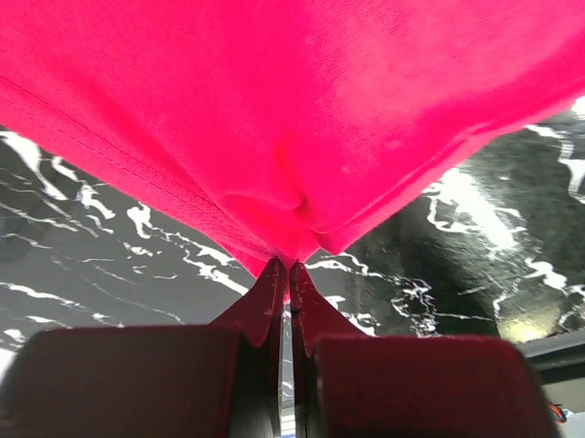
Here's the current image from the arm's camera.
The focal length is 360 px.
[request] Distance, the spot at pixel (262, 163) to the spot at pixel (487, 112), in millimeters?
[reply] Looks like 73 mm.
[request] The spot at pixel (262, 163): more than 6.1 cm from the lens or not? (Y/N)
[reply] Y
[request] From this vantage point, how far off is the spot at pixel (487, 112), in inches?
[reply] Estimated at 4.2 in.
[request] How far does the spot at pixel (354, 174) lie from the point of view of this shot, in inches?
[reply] I'd estimate 4.9 in.
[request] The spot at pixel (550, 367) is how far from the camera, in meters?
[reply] Roughly 0.256 m from the viewpoint.
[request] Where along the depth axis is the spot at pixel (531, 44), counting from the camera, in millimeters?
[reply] The camera is 94 mm from the spot at pixel (531, 44).
